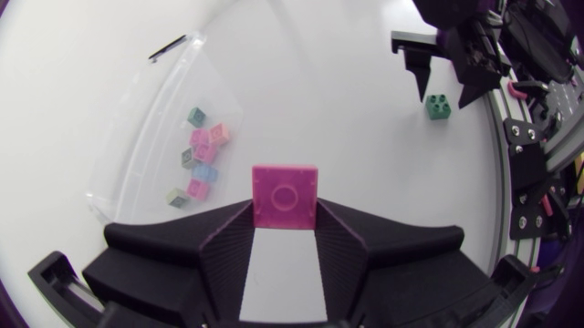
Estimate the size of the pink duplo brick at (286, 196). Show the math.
Actual size ≈ 2.9 cm
Edge pixels: (253, 196), (316, 197)
Size in pixels = √((316 − 253)² + (197 − 196)²) = 63 px
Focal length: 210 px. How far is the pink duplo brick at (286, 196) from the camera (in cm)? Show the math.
Depth = focal length × actual size / size in pixels = 210 × 2.9 / 63 = 9.7 cm
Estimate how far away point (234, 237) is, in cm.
6.8
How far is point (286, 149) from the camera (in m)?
0.312
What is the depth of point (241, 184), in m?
0.317
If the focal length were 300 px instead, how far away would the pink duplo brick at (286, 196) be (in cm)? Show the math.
Depth = focal length × actual size / size in pixels = 300 × 2.9 / 63 = 13.8 cm
